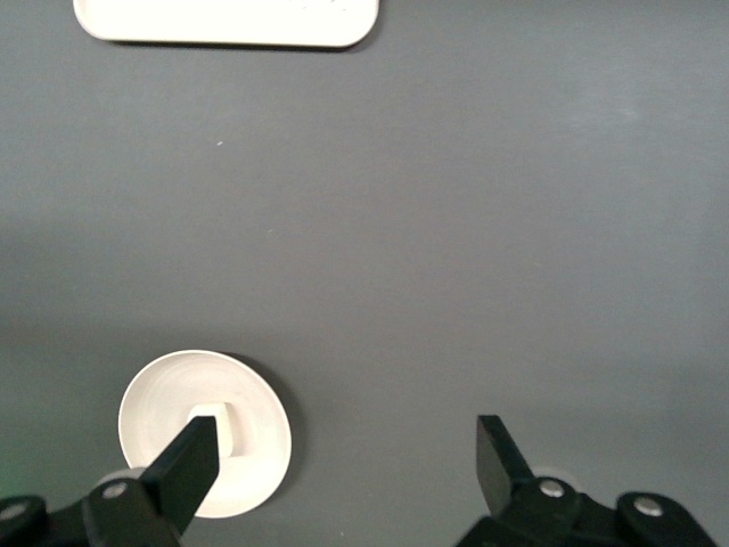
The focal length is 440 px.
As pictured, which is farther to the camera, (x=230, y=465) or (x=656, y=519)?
(x=230, y=465)

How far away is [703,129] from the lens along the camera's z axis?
420 millimetres

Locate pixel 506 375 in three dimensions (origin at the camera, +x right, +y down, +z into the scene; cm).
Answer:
(14.9, 10.8, 47.3)

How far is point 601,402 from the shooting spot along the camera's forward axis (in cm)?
46.9

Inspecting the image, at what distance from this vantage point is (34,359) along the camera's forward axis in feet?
1.705

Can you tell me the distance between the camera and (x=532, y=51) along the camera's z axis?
16.67 inches

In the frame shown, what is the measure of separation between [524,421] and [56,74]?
0.628 m

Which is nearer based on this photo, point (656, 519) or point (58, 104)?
point (656, 519)

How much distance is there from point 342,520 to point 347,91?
18.91 inches

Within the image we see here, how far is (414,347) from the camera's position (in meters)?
0.478

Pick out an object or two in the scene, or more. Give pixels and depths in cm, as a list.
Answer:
- plate [256,467]: 50.3 cm
- tray [228,21]: 44.1 cm

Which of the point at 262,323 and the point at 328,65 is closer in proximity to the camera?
the point at 328,65

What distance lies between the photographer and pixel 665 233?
1.436 ft

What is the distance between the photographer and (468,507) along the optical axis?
50.0 centimetres

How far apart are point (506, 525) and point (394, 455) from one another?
439 mm

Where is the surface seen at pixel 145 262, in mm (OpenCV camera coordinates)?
(-248, -14, 490)

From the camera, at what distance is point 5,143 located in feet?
1.586

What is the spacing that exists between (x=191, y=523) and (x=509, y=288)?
47.1cm
